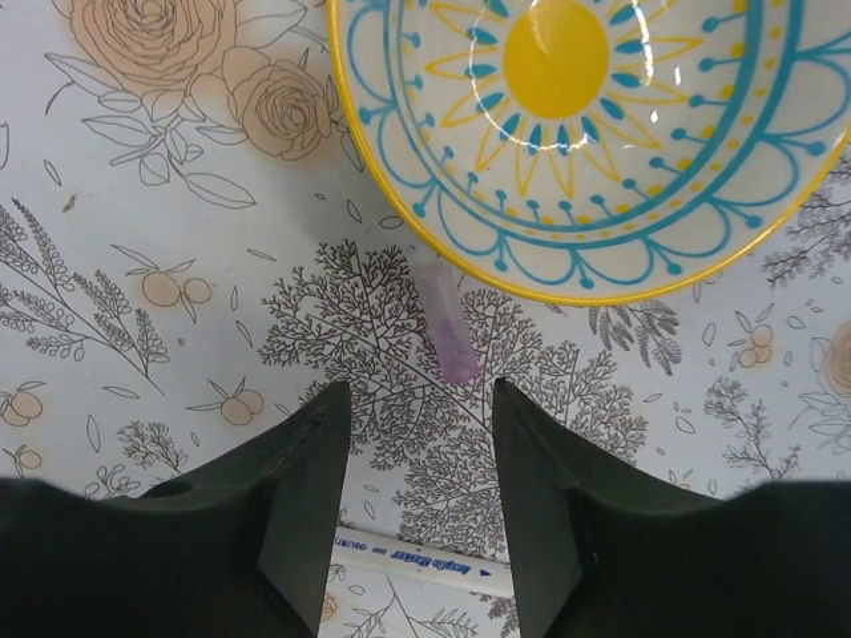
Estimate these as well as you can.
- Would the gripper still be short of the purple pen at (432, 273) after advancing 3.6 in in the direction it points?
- No
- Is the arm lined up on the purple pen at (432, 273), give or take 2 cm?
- Yes
